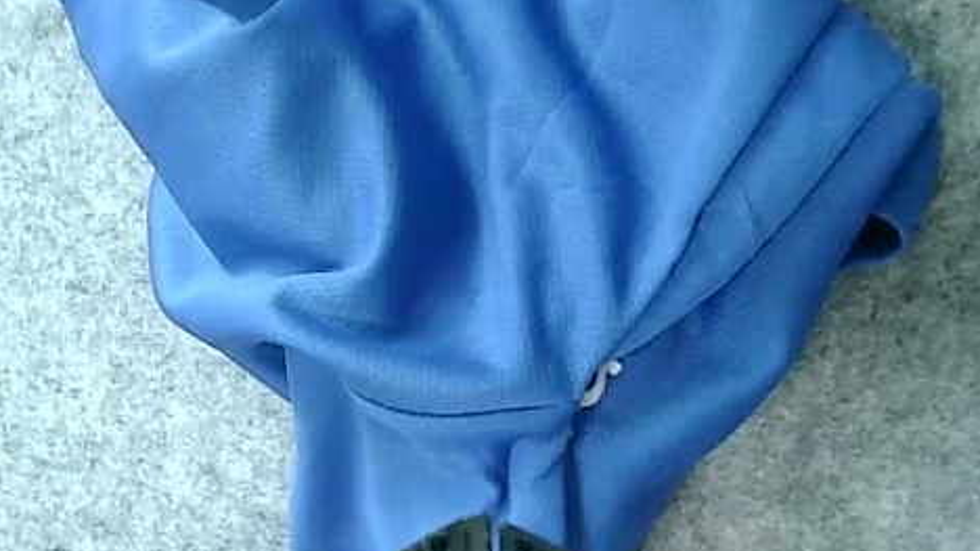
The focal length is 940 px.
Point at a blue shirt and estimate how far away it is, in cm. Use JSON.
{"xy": [511, 151], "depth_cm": 18.7}
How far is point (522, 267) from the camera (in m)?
0.179
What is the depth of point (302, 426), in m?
0.225
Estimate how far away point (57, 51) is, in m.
0.279
